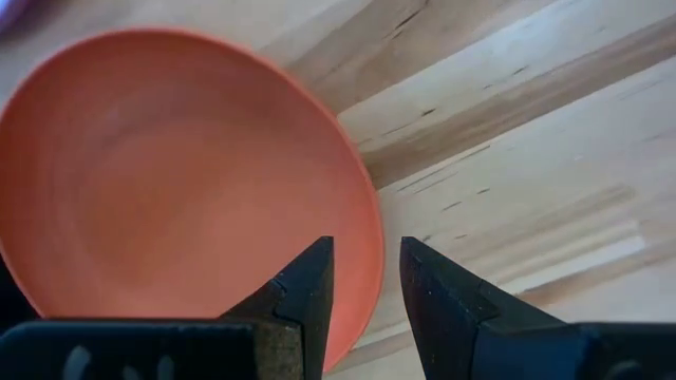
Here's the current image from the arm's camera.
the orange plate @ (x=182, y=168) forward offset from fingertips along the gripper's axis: 81 mm
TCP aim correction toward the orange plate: Left 96 mm, up 5 mm
